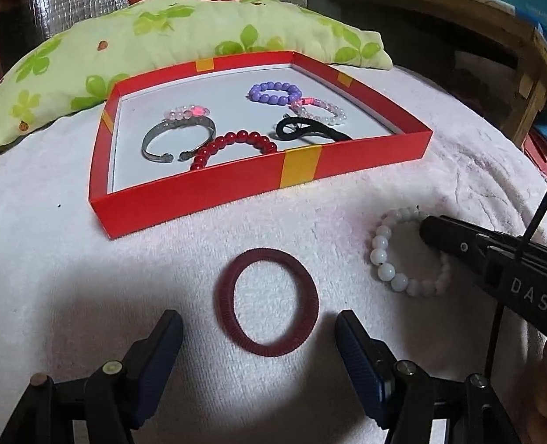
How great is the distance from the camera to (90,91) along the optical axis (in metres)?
0.292

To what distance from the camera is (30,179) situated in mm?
189

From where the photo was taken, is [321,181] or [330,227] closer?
[330,227]

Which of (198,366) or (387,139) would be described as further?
(387,139)

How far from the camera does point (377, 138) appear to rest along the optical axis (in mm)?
175

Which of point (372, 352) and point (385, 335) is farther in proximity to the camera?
point (385, 335)

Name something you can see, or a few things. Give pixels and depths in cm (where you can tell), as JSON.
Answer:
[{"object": "white bead bracelet", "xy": [384, 258]}, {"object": "red box", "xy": [212, 189], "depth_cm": 15.1}, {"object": "green leaf-print cushion", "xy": [169, 32], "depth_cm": 30.8}, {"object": "dark red ring bangle", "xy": [266, 302]}]

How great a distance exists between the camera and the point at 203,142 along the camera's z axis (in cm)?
20.7

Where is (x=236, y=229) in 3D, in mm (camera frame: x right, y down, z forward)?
(-21, 4, 152)

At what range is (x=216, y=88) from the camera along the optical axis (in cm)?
29.1

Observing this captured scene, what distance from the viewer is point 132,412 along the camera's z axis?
55 mm

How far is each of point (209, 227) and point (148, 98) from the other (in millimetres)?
237

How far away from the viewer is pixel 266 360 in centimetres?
10.6

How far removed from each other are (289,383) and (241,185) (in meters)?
0.111

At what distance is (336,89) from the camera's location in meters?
0.304

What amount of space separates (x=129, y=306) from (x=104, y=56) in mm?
376

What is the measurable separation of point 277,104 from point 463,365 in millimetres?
268

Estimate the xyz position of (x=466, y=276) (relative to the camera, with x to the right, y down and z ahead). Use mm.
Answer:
(123, 31, 136)
